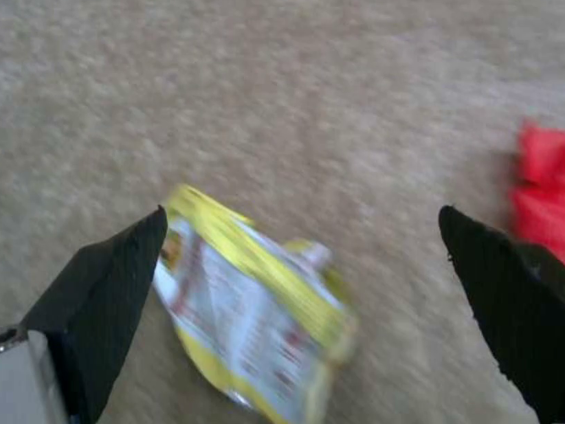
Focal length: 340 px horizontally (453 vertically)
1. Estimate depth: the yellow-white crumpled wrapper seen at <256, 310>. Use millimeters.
139
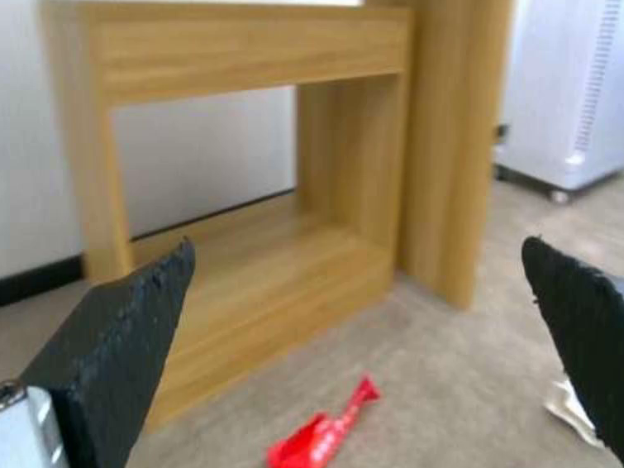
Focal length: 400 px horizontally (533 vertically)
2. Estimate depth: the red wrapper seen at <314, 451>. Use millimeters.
580
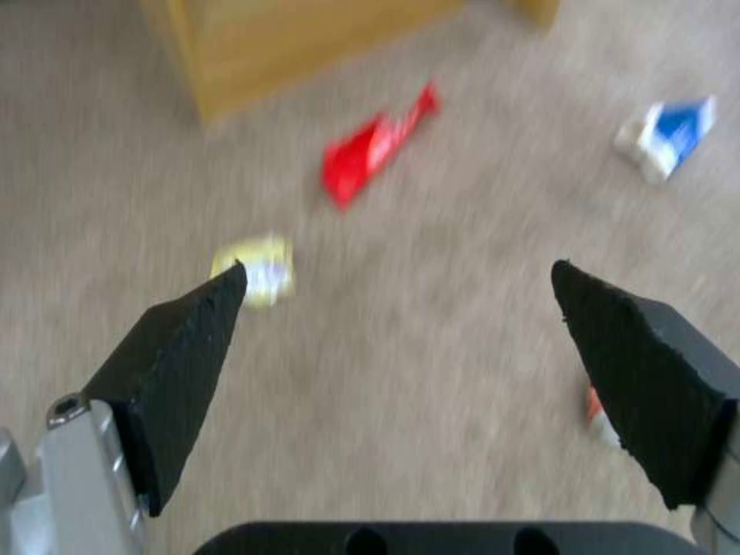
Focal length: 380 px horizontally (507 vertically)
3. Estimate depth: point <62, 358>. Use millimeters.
416
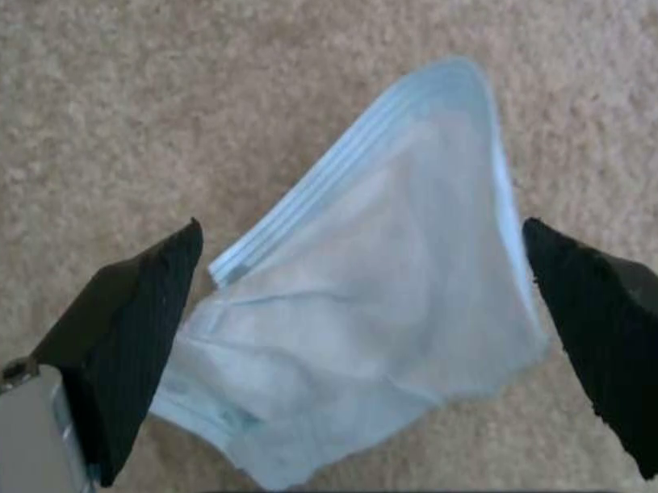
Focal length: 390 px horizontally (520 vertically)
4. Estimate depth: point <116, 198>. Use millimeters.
146
